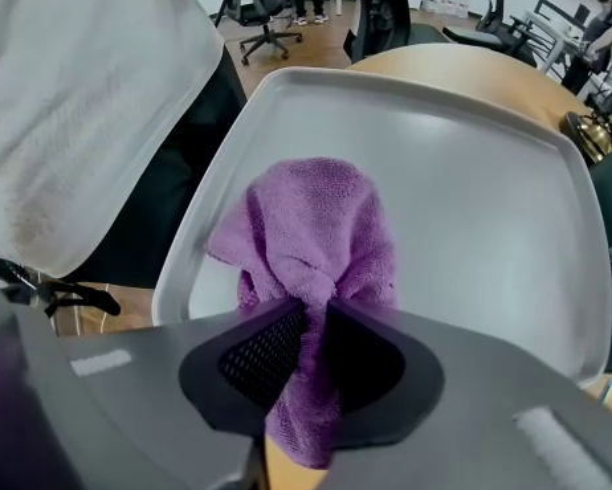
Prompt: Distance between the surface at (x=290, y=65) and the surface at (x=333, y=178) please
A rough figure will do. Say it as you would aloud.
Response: one thousand seven hundred eighty-five millimetres

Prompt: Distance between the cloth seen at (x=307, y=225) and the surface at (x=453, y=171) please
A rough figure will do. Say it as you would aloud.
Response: one hundred eighteen millimetres

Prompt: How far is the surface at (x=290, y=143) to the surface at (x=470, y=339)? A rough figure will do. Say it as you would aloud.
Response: one hundred sixty-four millimetres

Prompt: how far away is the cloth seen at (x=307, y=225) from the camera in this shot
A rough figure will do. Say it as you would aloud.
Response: one hundred seven millimetres

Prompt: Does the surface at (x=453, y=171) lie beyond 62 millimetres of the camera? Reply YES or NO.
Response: YES

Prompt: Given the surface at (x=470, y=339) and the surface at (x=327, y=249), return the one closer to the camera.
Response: the surface at (x=470, y=339)

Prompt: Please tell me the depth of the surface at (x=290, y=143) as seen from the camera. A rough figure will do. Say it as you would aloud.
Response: one hundred forty-eight millimetres

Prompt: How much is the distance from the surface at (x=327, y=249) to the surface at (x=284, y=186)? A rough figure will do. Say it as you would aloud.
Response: forty-two millimetres

